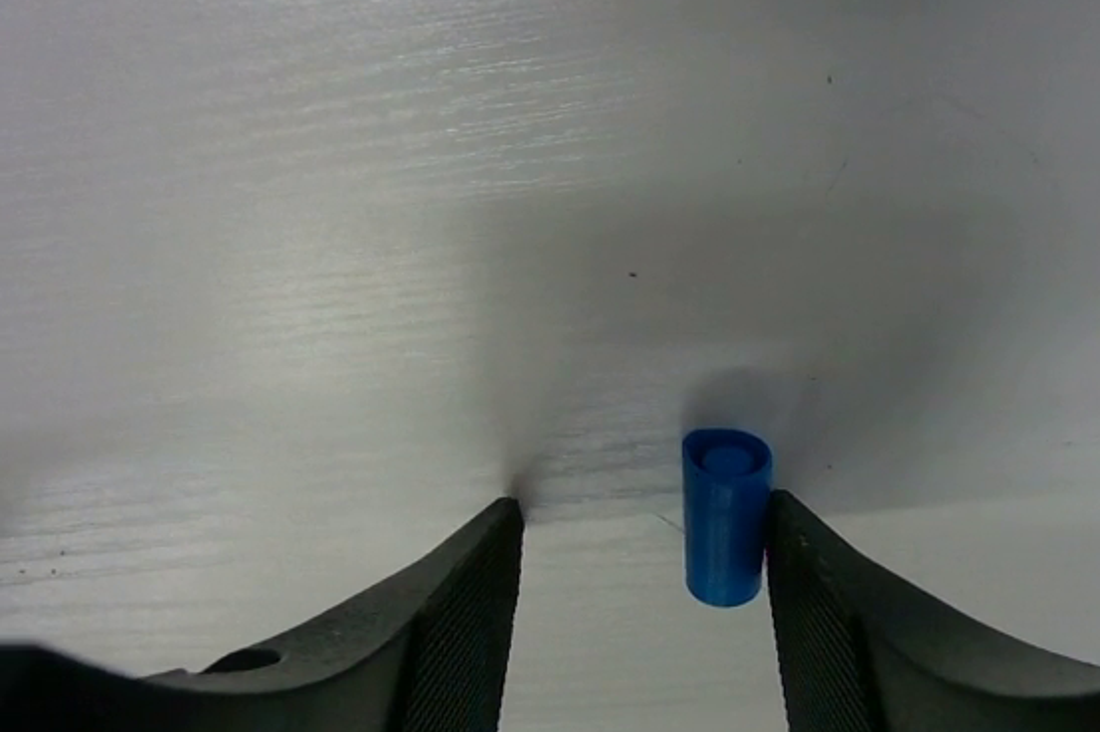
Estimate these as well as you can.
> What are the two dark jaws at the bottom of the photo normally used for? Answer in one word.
Gripping
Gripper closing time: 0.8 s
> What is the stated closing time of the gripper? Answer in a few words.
0.8 seconds
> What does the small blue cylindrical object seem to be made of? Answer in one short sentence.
It seems to be made of plastic.
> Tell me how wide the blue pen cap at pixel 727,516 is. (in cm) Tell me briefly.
Roughly 1.4 cm.
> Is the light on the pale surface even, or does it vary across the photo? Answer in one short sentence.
The light is uneven, with soft shadows and a shiny glare on the surface.
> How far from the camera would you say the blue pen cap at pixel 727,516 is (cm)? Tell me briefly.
Close to 13.5 cm.
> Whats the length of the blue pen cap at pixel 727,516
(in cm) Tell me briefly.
About 3.3 cm, I think.
